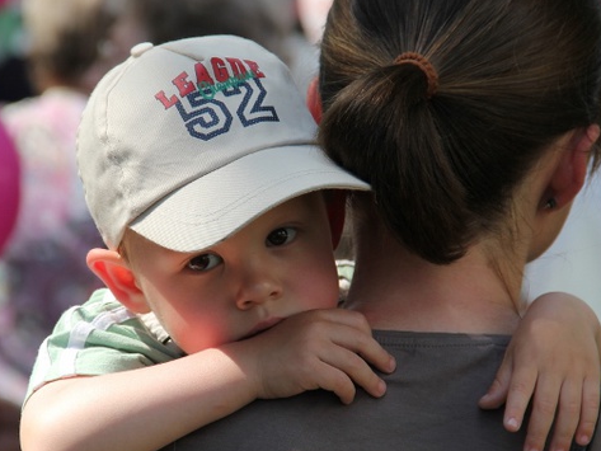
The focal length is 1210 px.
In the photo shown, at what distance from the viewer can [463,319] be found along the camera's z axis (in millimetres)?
1299

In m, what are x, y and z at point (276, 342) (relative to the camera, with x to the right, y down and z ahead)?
(-0.03, 0.12, 1.25)

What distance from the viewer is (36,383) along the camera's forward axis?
1.35m

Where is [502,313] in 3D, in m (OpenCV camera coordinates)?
(0.22, 0.10, 1.34)

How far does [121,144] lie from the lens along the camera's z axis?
1336mm

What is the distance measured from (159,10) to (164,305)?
1.82 metres

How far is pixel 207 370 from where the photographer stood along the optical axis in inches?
48.6

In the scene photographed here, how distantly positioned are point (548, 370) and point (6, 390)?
2.14m

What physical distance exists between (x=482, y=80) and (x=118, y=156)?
0.41 metres

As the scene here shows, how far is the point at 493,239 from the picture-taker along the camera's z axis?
4.38ft

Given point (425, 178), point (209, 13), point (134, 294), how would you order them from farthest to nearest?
point (209, 13), point (134, 294), point (425, 178)

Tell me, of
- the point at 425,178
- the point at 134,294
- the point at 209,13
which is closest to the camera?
the point at 425,178

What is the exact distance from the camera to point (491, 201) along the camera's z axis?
50.9 inches

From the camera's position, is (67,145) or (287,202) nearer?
(287,202)

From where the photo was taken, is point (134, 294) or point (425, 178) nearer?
point (425, 178)

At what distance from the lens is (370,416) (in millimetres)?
1214

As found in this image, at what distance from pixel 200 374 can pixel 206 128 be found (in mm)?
274

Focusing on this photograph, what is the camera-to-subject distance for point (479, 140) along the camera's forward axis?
125 centimetres

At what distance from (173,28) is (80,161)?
1.63 metres

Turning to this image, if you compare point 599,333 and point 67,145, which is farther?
point 67,145

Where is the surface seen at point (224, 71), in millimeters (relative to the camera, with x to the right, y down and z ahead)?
(-86, -173, 1360)

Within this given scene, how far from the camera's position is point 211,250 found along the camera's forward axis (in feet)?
4.38

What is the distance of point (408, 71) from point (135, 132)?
0.31m
